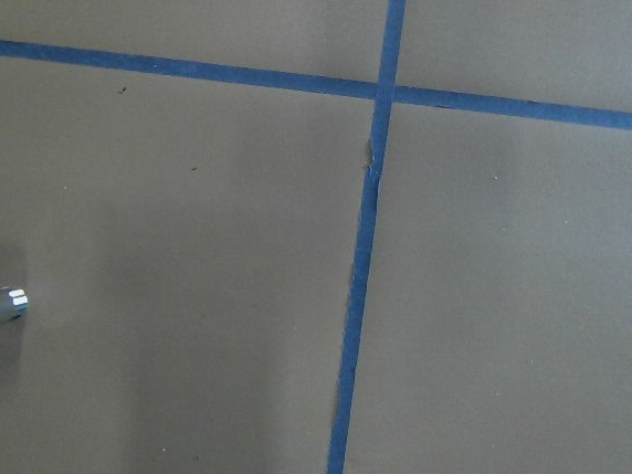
Give the depth of the point at (237,242) relative to the camera. -> 31.6 cm
Q: distance between the point at (457,277) and the point at (237,242)? -> 13.7 cm
In the actual world, the point at (629,220) is how far from the point at (298,262)? -> 20.2 cm
Would the point at (629,220) be more than 20 cm from the camera in this shot? (Y/N) -> Y
Looking at this photo, what's the depth of the point at (332,182)? -> 31.3 cm
